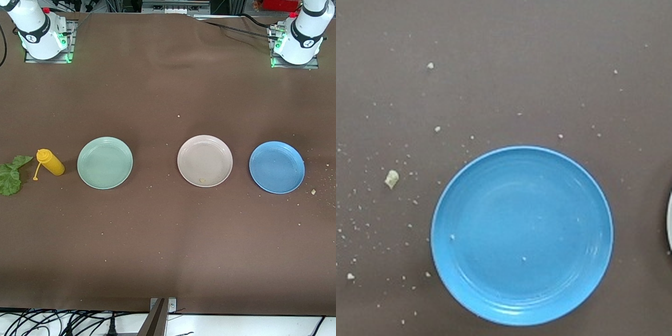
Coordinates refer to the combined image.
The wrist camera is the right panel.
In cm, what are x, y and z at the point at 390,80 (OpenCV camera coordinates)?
(-12.6, -9.6, 56.6)

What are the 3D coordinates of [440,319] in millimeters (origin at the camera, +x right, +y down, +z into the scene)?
(-73, 174, 582)

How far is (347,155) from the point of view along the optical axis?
0.565 metres

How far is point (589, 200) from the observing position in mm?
574

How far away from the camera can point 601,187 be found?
1.944ft

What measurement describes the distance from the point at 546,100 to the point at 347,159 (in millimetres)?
230

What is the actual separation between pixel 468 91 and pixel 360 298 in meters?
0.264

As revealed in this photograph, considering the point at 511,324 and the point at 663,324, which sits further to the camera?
the point at 663,324

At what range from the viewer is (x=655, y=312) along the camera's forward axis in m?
0.604

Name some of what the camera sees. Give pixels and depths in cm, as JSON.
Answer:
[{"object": "blue plate", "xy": [523, 235], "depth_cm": 57.9}]

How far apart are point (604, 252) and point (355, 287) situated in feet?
0.926

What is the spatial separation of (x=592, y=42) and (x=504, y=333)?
343 millimetres

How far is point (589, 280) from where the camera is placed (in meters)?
0.576

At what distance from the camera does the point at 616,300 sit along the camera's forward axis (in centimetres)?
59.9

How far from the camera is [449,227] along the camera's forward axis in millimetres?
566

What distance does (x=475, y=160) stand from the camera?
57.8 cm
